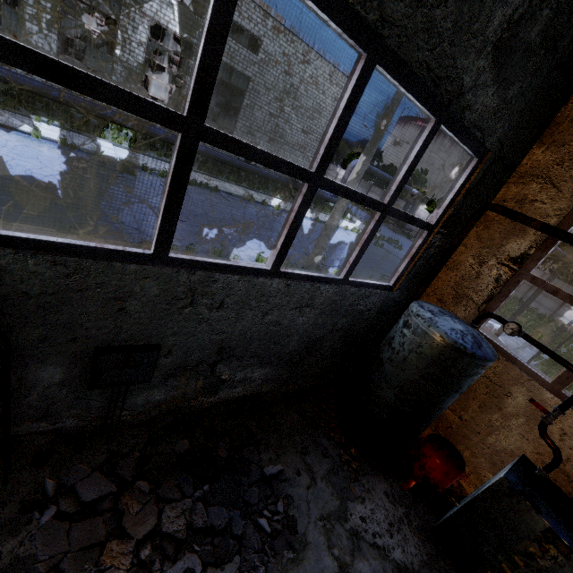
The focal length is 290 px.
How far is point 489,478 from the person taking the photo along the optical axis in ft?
15.4

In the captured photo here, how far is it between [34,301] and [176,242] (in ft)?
23.8

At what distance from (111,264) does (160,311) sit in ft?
2.35

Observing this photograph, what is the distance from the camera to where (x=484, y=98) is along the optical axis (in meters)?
3.43

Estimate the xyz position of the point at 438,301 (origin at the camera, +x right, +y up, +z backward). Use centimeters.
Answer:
(293, -29, -554)

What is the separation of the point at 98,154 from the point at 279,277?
1419 centimetres

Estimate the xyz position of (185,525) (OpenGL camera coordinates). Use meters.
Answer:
(-1.14, -2.69, -3.23)

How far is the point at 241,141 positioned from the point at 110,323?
2110 millimetres

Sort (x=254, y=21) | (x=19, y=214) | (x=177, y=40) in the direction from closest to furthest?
(x=19, y=214), (x=254, y=21), (x=177, y=40)

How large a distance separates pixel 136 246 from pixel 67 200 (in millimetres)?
8241

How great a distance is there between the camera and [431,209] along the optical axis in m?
42.2

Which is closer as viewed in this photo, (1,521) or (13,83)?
(1,521)

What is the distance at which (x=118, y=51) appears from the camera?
725 inches

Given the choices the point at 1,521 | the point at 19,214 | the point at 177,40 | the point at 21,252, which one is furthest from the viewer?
the point at 177,40

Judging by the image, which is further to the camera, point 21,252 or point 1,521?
point 1,521

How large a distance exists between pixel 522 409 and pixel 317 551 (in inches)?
144

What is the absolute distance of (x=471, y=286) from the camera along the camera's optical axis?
5.11 metres

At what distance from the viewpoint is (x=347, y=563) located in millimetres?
3639

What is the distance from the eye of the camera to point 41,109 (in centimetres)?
1544

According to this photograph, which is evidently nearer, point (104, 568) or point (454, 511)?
point (104, 568)

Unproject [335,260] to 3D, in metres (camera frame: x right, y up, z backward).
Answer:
(2.55, 1.33, -14.96)

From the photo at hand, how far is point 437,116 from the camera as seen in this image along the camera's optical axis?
3.30m

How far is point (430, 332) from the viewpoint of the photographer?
4.20 metres
